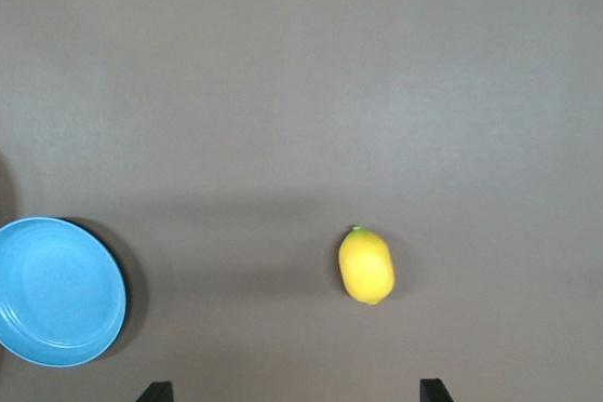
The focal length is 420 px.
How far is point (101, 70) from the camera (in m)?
0.498
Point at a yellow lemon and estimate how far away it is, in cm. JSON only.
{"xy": [366, 266], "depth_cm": 45.7}
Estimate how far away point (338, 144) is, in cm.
49.6
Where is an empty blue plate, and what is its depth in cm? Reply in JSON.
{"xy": [51, 292], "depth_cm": 53.7}
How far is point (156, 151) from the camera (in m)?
0.510
